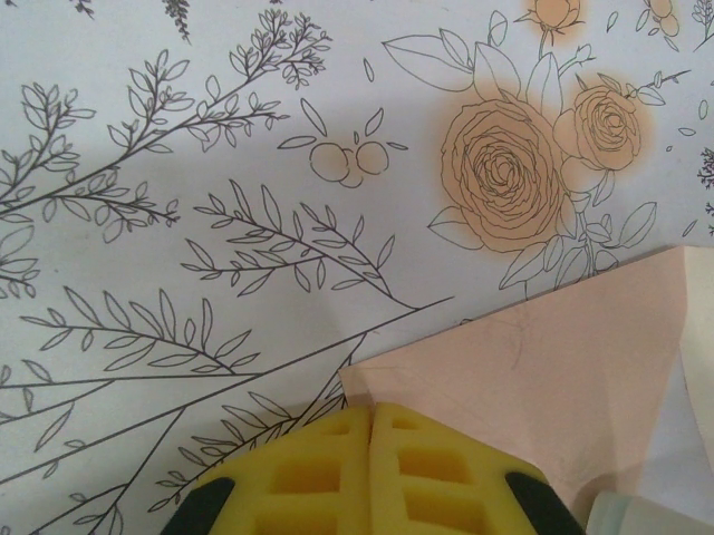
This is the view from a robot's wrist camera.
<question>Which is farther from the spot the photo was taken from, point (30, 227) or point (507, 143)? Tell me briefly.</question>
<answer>Point (507, 143) is more distant.</answer>
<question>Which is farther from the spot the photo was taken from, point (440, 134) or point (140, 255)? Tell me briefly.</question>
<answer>Point (440, 134) is more distant.</answer>
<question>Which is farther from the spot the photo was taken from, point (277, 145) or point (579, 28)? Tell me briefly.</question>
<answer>Point (579, 28) is more distant.</answer>
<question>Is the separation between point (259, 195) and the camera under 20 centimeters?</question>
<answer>yes</answer>
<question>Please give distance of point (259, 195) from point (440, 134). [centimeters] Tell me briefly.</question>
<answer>My estimate is 4.8 centimeters.</answer>
